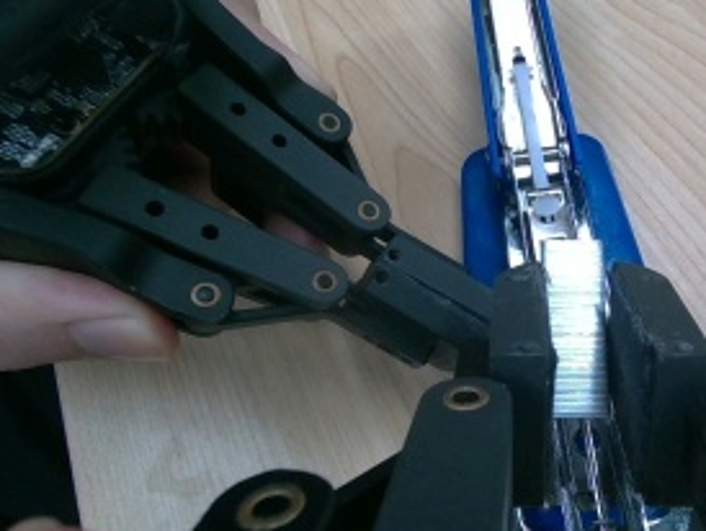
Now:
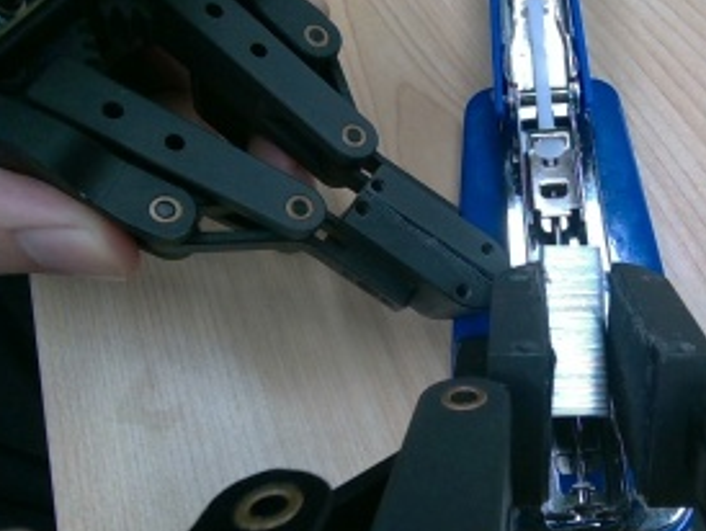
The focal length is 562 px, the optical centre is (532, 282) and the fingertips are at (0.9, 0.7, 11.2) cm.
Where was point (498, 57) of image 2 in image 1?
[491, 123]
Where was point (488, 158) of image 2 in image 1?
[487, 215]
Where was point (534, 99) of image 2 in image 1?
[528, 159]
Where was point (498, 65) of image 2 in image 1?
[492, 130]
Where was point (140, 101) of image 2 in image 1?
[177, 198]
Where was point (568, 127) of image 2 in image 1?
[561, 184]
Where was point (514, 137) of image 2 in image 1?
[511, 195]
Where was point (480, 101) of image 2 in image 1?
[475, 161]
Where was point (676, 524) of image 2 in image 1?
out of view
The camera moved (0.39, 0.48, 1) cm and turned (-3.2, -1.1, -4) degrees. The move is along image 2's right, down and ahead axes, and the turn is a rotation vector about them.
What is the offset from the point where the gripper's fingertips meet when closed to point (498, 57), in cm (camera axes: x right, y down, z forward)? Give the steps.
Same point in image 1: (491, 123)
Lens distortion: small
Corrected for the turn = (491, 123) rotated by (3.2, 1.1, 4) degrees = (514, 87)
Disparity in y = 87 - 57 = 30 px
Pixels from centre = 87 - 282 = -195 px
Depth = (focal length · move down - pixels from centre · move ahead) / disparity = (562 · 0.48 - (-195) · 1) / 30 = (269.76 - (-195)) / 30 = 464.76 / 30 = 15.5 cm
Right of the camera = (x - centre x) · depth / focal length = (498 - 532) · 15.5 / 562 = -0.9 cm
Down from the camera = (y - centre y) · depth / focal length = (57 - 282) · 15.5 / 562 = -6.2 cm
Offset = (right, down, depth) - fingertips = (-0.9, -6.2, 15.5) - (0.9, 0.7, 11.2) = (-1.8, -6.9, 4.3) cm
Would the fingertips close on that exact spot? no
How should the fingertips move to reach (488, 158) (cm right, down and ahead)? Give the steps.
Same point in image 1: (487, 215)
Lens distortion: small
Corrected for the turn = (487, 215) rotated by (3.2, 1.1, 4) degrees = (503, 180)
Disparity in y = 180 - 158 = 22 px
Pixels from centre = 180 - 282 = -102 px
Depth = (focal length · move down - pixels from centre · move ahead) / disparity = (562 · 0.48 - (-102) · 1) / 22 = (269.76 - (-102)) / 22 = 371.76 / 22 = 16.9 cm
Right of the camera = (x - centre x) · depth / focal length = (488 - 532) · 16.9 / 562 = -1.3 cm
Down from the camera = (y - centre y) · depth / focal length = (158 - 282) · 16.9 / 562 = -3.7 cm
Offset = (right, down, depth) - fingertips = (-1.3, -3.7, 16.9) - (0.9, 0.7, 11.2) = (-2.2, -4.4, 5.7) cm
Would the fingertips close on that exact spot? no
